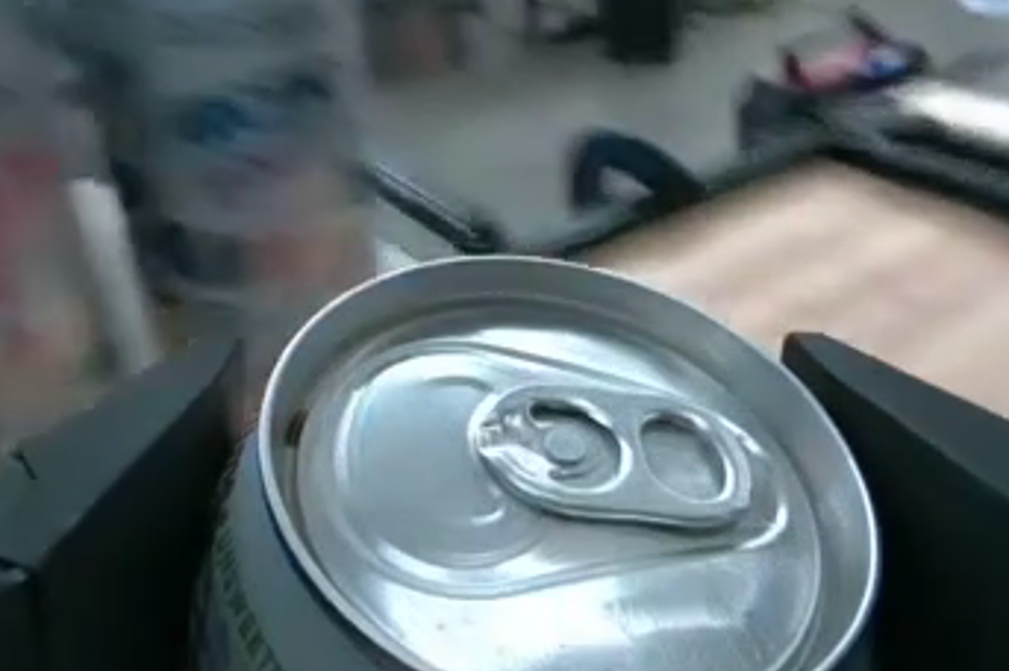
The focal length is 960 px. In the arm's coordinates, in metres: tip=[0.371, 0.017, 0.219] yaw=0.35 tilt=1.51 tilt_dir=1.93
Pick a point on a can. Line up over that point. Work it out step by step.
Can: pixel (551, 548)
Spot straight below the gripper: (517, 383)
Error right in the picture ≈ 0.001 m
Error up in the picture ≈ -0.028 m
Picture right, in the arm's axes = (cos(yaw), sin(yaw)) = (cos(0.35), sin(0.35)) = (0.939, 0.343)
Picture up, in the arm's axes = (-sin(yaw), cos(yaw)) = (-0.343, 0.939)
Move = error right * picture right + error up * picture up = 0.001 * (0.939, 0.343) + (-0.028) * (-0.343, 0.939) = (0.011, -0.026) m
Goal = tip + move = (0.371, 0.017) + (0.011, -0.026) = (0.382, -0.009) m
Distance to move = sqrt(0.011^2 + (-0.026)^2) = 0.028 m
Lined up before the move (within 0.02 m)? 0.028 >= 0.02, so no
